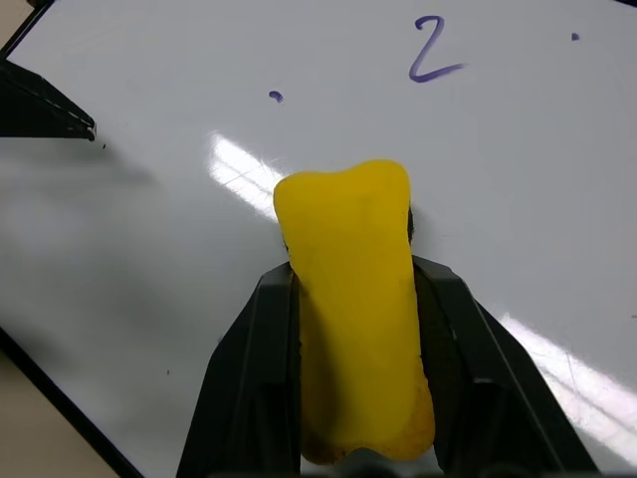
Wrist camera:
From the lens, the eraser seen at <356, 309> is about 8.6 cm away.
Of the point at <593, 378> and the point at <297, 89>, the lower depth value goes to the point at <593, 378>.
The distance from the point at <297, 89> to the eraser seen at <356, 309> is 9.1 cm.
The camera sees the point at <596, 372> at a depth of 10.0 cm.
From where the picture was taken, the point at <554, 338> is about 10.4 cm away.
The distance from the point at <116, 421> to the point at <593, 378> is 12.6 cm.
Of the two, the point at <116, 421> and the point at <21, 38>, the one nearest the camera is the point at <116, 421>.
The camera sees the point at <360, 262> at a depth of 9.0 cm.
